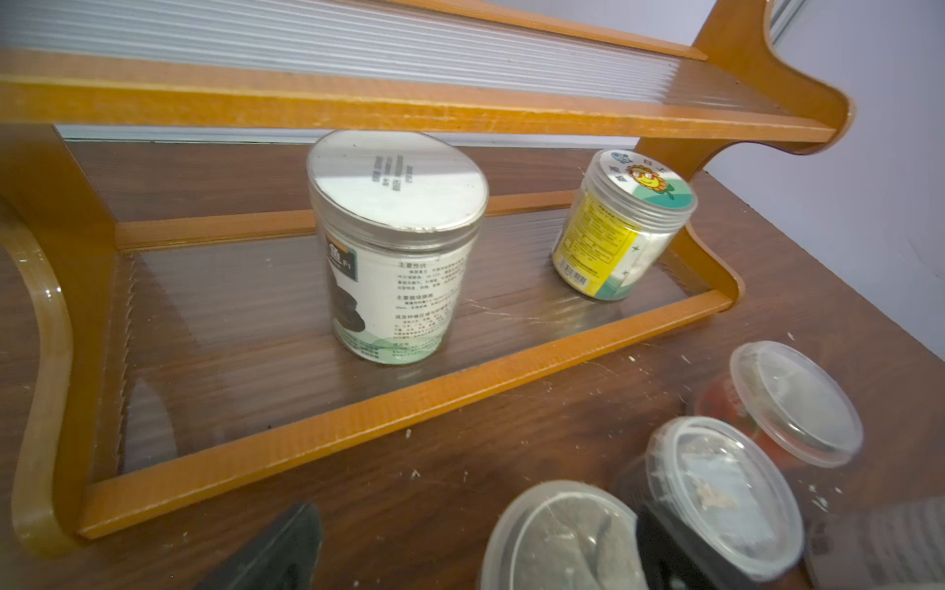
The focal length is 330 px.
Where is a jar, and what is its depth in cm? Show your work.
Position in the image: (398, 191)
Opposite edges: (325, 247), (471, 247)
Size in the image = 471 - 325 = 146 px
True size ≈ 7.2 cm
Distance from the camera = focal length * true size / size in the image = 330 * 7.2 / 146 = 16.3 cm
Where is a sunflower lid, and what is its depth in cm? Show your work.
Position in the image: (635, 173)
Opposite edges: (597, 160), (694, 198)
Size in the image = sqrt((694 - 597)^2 + (198 - 160)^2) = 104 px
True size ≈ 7.6 cm
Distance from the camera = focal length * true size / size in the image = 330 * 7.6 / 104 = 24.1 cm
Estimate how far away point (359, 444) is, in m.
0.19
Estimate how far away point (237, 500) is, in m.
0.17
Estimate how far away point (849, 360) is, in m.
0.35
